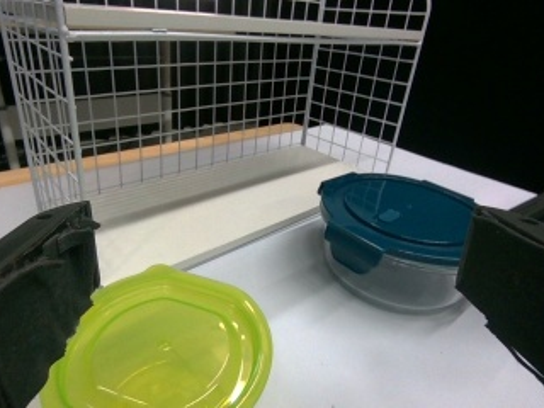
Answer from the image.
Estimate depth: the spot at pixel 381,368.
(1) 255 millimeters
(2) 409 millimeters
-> 1
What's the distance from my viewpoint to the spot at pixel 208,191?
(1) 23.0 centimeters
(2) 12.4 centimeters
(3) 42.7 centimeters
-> 3
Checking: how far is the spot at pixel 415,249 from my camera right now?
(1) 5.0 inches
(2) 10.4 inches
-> 2
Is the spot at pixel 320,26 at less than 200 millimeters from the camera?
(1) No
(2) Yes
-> 1
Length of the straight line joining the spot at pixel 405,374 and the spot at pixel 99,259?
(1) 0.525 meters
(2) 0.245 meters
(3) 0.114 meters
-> 2
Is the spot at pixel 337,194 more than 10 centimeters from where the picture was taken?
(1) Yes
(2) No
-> 1
